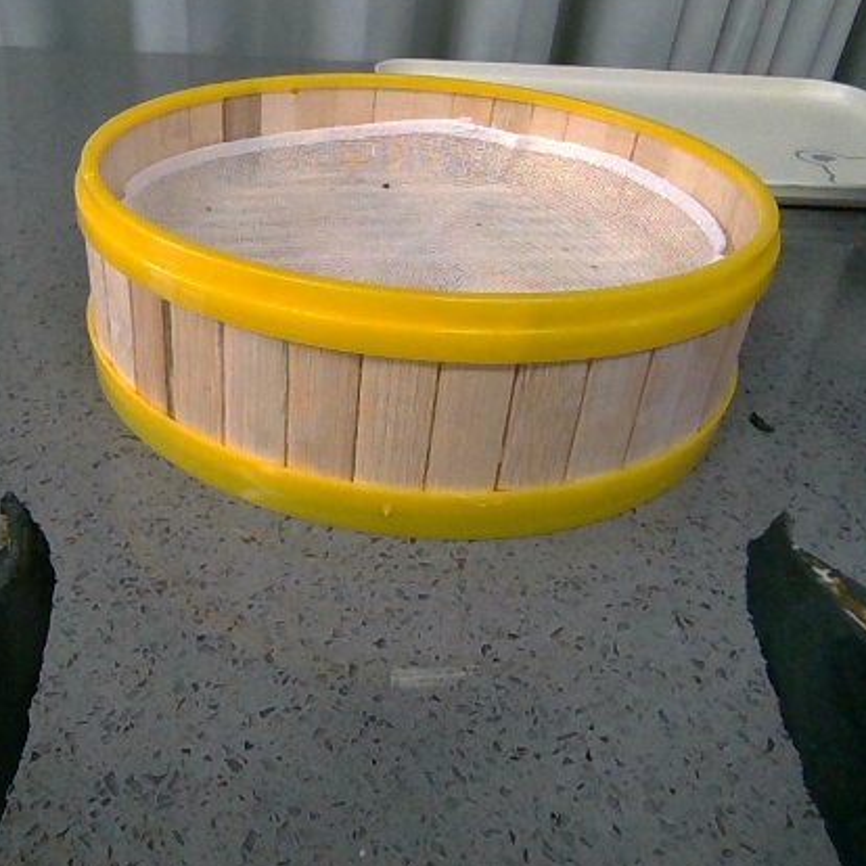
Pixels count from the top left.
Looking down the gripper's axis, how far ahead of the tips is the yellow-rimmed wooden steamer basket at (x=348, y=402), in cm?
8.9 centimeters.

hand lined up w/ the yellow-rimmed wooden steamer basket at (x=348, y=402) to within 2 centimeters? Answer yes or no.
No.

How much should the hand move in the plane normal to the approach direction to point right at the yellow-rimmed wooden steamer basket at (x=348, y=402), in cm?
Left 0.1 centimeters and down 3.0 centimeters.

